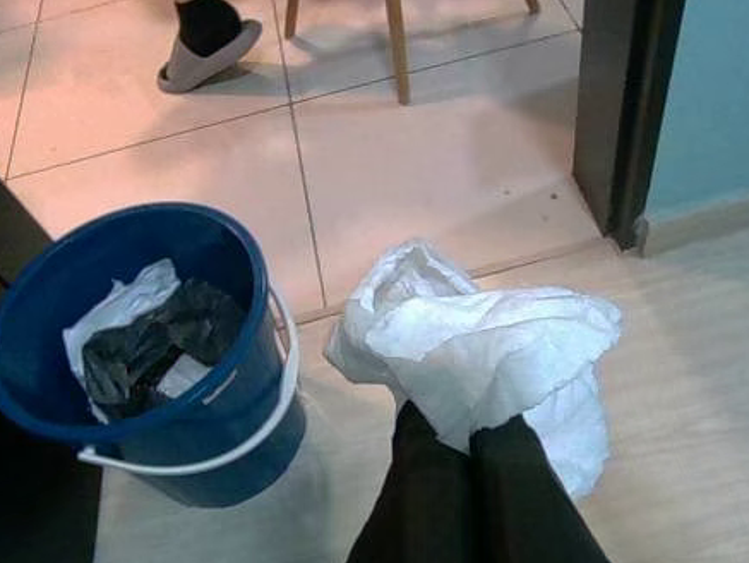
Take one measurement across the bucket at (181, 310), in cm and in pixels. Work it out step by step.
Real span: about 28.1 cm
Edge pixels: (104, 465), (229, 216)
Span in pixels = sqrt((229 - 104)^2 + (465 - 216)^2) = 279 px
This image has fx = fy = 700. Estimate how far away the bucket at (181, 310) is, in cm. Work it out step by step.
Depth = focal length * real span / span in pixels = 700 * 28.1 / 279 = 70.5 cm
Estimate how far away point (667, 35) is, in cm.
71.5
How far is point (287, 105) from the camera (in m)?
1.28
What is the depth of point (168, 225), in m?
0.78
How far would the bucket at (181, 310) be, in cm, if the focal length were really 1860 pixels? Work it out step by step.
Depth = focal length * real span / span in pixels = 1860 * 28.1 / 279 = 187.3 cm
